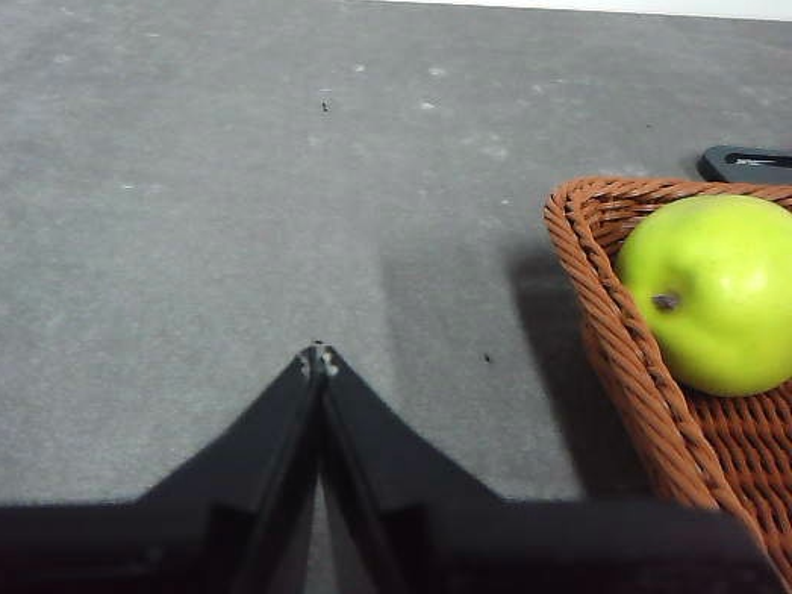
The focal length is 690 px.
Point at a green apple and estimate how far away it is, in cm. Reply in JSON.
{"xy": [715, 293], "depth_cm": 22.6}
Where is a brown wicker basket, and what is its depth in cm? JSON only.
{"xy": [611, 306], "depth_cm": 23.1}
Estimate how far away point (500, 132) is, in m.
0.481
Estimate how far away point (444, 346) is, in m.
0.300
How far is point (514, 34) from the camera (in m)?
0.658
